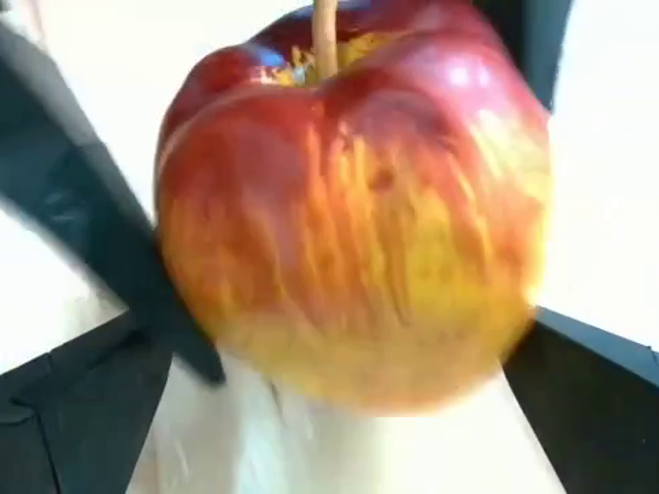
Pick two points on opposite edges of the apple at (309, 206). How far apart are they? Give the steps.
Real size ≈ 6.0 cm
Edge pixels: (157, 206), (547, 206)
Apparent size = 547 - 157 = 390 px
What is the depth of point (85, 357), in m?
0.074
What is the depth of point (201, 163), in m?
0.067
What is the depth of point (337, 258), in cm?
6.3
